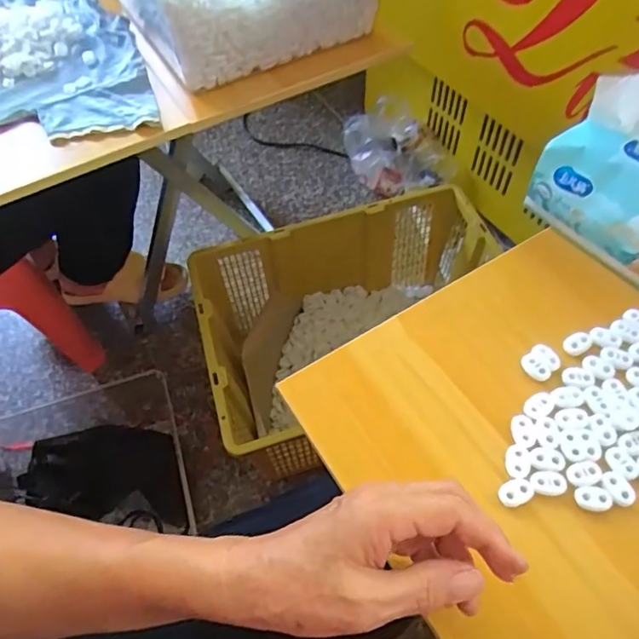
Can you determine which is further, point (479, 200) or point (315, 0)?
point (479, 200)

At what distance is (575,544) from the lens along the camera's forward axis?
0.337 meters

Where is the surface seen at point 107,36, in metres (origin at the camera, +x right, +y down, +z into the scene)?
(-0.255, -0.341, 0.639)

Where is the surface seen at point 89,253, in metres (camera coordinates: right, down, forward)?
(-0.393, -0.113, 0.909)

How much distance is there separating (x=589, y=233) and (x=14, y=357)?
3.351 feet

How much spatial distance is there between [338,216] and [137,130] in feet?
1.266

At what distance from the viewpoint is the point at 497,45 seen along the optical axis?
0.806 m

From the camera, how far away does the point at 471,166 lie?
108.9cm

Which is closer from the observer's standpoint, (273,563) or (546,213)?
(273,563)

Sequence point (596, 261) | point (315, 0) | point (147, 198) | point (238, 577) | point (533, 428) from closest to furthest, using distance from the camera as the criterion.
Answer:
point (238, 577)
point (533, 428)
point (596, 261)
point (315, 0)
point (147, 198)

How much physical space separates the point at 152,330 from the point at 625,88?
0.892 meters

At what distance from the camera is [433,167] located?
1148 millimetres

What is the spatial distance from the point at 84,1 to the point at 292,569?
0.731m

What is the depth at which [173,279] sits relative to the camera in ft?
3.365

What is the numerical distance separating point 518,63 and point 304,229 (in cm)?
41.0

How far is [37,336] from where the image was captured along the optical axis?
1052 mm

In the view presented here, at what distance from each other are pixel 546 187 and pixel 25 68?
0.586 metres

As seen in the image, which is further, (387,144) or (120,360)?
(387,144)

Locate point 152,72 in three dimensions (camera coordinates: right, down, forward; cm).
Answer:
(-19.7, -29.1, 62.7)

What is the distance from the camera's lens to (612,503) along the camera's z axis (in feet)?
1.125

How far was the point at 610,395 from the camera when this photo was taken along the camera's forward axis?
1.248 feet

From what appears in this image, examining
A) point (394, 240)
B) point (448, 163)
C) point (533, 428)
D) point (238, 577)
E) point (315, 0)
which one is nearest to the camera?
point (238, 577)

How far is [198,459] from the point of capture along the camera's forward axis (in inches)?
36.30
